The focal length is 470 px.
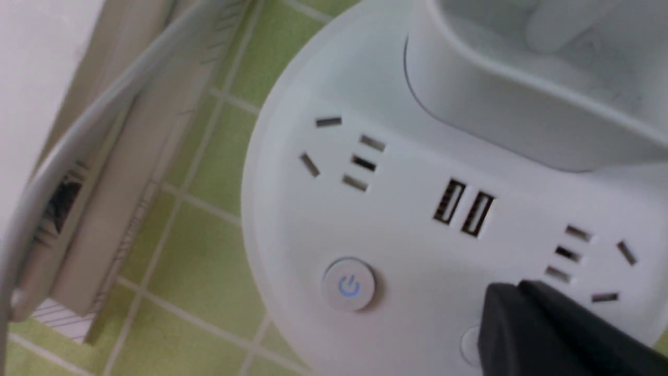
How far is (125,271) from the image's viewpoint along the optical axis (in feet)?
0.59

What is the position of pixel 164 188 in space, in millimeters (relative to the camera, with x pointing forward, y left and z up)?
(179, 64, 2)

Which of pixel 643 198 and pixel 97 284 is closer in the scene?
pixel 643 198

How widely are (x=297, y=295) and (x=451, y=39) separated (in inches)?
3.59

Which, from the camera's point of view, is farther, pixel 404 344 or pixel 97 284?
pixel 97 284

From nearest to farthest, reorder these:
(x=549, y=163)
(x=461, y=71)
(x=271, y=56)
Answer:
(x=461, y=71), (x=549, y=163), (x=271, y=56)

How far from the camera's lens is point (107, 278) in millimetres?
179

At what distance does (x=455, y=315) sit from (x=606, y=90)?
80 millimetres

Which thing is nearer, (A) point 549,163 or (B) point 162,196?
(A) point 549,163

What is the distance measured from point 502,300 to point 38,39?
14.8 cm

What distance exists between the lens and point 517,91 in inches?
3.50

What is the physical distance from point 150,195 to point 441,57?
12.6cm

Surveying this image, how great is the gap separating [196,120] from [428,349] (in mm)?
115

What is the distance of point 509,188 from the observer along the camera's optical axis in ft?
0.46

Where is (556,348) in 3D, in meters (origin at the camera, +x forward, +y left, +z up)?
(0.089, -0.042, -0.029)

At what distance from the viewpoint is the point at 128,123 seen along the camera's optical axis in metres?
0.17

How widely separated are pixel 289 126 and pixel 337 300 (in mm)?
55

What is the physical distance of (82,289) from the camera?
0.17m

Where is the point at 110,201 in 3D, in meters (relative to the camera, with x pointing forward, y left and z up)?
(0.174, 0.082, -0.003)

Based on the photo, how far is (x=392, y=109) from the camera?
14.1 cm

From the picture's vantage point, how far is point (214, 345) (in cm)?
17.9

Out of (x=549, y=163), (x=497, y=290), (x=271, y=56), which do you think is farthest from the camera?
(x=271, y=56)

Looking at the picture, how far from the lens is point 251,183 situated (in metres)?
0.15
